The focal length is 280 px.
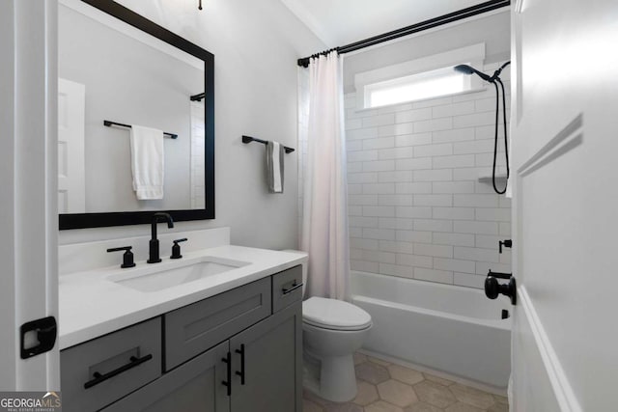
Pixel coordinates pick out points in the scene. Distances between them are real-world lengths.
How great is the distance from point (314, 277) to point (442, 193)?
1.33 metres

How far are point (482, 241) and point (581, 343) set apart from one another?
2316 mm

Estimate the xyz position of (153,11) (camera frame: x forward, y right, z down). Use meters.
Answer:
(1.31, -0.74, -0.93)

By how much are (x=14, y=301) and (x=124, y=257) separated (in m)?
0.87

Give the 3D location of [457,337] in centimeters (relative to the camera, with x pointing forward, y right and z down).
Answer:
(181, 97, 86)

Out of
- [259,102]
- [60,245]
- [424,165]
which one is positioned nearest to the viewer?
[60,245]

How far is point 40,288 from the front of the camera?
380 mm

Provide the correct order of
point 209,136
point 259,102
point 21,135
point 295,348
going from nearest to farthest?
point 21,135 → point 295,348 → point 209,136 → point 259,102

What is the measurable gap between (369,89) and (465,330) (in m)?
2.22

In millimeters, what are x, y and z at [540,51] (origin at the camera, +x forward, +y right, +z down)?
(424, 355, -237)

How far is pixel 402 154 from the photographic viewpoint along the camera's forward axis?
2.56 metres

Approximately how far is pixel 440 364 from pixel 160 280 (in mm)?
1828

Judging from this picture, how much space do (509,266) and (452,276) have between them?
0.42 metres

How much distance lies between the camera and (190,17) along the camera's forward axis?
1486 millimetres

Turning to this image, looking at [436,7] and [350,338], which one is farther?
[436,7]

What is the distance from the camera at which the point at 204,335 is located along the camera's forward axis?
884mm

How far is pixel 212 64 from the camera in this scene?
5.23 feet

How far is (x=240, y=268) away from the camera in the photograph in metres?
1.12

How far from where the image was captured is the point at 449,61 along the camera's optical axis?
2312 millimetres

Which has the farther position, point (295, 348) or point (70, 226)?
point (295, 348)

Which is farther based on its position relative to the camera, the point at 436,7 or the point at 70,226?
the point at 436,7

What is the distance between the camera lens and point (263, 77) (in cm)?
198

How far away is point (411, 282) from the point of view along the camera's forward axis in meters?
2.48
